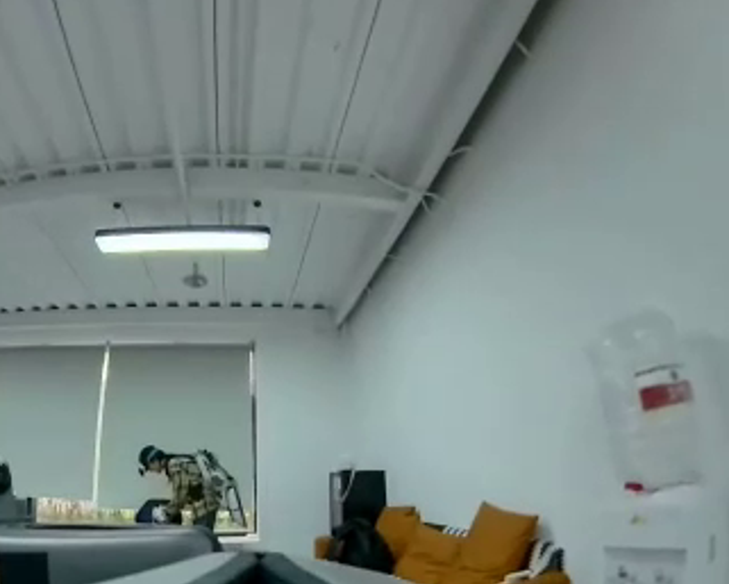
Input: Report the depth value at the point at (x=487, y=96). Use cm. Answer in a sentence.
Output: The range from the camera to the point at (x=487, y=96) is 206 cm.
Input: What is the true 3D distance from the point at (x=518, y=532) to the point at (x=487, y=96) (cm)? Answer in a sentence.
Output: A string stretched from the point at (x=518, y=532) to the point at (x=487, y=96) would measure 230 cm.
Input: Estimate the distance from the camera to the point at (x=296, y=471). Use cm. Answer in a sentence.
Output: In this image, the depth of the point at (x=296, y=471) is roughly 327 cm.
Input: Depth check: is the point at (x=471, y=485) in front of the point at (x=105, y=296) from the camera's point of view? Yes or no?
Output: yes
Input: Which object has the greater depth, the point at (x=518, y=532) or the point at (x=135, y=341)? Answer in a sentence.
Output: As for the point at (x=518, y=532) and the point at (x=135, y=341), the farther away is the point at (x=135, y=341).
